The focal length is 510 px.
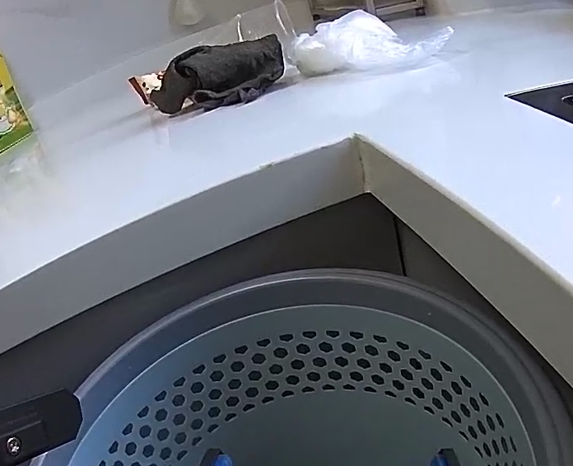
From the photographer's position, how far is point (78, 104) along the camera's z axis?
75.6 cm

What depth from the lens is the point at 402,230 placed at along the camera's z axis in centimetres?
31.7

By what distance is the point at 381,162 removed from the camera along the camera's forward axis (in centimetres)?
25.3

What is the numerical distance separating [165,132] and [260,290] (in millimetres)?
183

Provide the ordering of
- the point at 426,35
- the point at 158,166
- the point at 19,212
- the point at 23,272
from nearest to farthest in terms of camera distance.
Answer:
1. the point at 23,272
2. the point at 158,166
3. the point at 19,212
4. the point at 426,35

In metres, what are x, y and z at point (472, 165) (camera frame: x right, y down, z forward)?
(0.079, -0.032, 0.210)

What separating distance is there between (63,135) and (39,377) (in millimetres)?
399

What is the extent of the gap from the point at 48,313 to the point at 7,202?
19.6cm

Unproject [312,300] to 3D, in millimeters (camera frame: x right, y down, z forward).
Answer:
(15, 38, 285)

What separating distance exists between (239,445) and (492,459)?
17.9 cm

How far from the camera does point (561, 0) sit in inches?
23.26

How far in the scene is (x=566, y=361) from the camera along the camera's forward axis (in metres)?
0.142

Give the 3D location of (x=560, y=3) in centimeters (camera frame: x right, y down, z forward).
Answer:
(36.2, -34.5, 58.6)

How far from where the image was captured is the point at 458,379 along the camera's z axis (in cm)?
24.0

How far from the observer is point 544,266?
14.3 cm

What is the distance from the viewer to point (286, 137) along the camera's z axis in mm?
299

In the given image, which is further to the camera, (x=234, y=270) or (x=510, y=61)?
(x=510, y=61)

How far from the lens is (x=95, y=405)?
266 millimetres

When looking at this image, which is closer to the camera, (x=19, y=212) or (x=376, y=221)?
(x=376, y=221)

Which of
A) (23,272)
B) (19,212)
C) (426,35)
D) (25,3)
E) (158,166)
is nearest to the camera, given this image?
(23,272)

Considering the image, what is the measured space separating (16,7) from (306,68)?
563 mm

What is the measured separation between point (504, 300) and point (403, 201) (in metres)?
0.083

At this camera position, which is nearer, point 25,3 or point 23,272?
point 23,272
